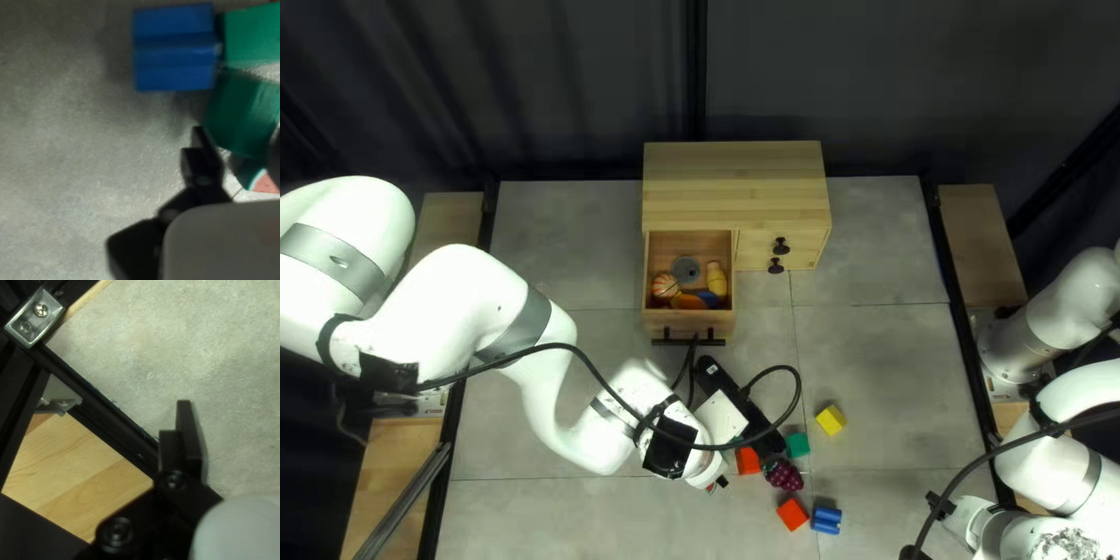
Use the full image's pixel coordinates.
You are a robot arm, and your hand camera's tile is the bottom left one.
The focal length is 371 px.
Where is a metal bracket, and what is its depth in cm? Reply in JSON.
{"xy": [35, 318], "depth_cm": 23.0}
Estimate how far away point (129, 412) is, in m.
0.286
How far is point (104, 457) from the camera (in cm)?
32.1
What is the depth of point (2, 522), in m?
0.562
